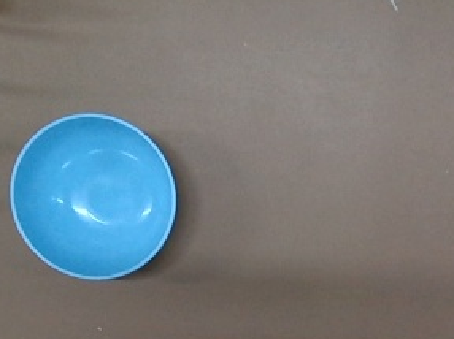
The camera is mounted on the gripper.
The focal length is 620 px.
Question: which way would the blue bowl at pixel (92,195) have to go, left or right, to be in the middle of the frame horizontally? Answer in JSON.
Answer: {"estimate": "right"}

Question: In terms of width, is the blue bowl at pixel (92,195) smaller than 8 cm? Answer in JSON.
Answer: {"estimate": false}

